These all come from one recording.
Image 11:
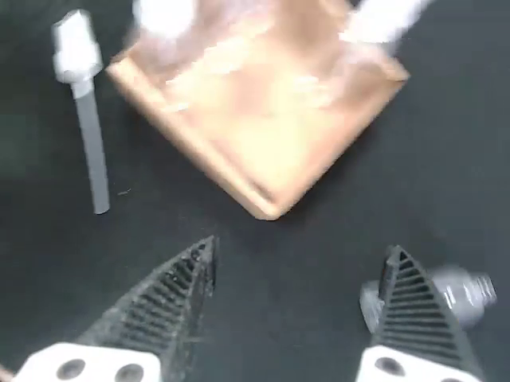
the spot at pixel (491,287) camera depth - 33.8 cm.
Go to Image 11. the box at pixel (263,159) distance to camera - 30.6 cm.
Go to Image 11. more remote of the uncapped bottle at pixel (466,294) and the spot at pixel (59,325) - The uncapped bottle at pixel (466,294).
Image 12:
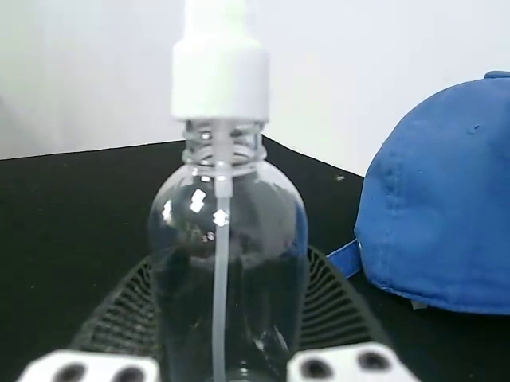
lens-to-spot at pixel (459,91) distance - 21.8 cm.
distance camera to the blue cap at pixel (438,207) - 19.2 cm.
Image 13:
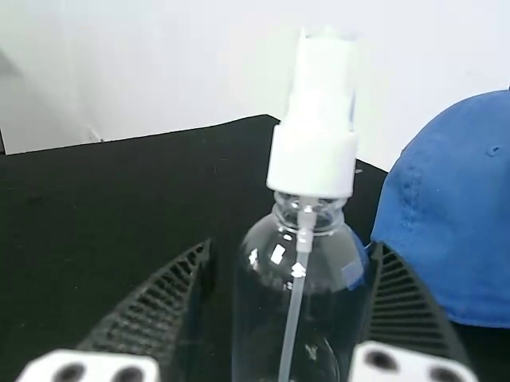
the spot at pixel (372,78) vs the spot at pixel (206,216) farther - The spot at pixel (372,78).
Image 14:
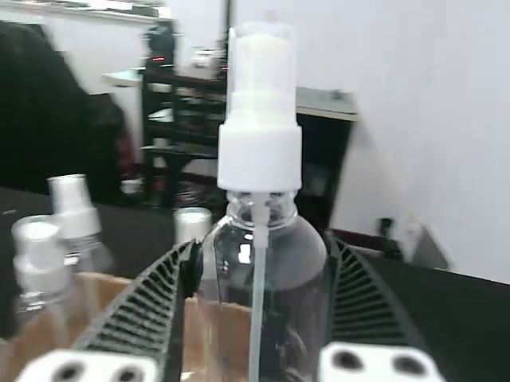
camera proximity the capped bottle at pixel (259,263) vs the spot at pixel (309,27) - The capped bottle at pixel (259,263).
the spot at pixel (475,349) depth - 34.6 cm.
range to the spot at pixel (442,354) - 33.6 cm.
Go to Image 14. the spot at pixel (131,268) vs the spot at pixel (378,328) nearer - The spot at pixel (378,328).
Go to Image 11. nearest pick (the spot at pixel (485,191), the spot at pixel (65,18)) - The spot at pixel (65,18).
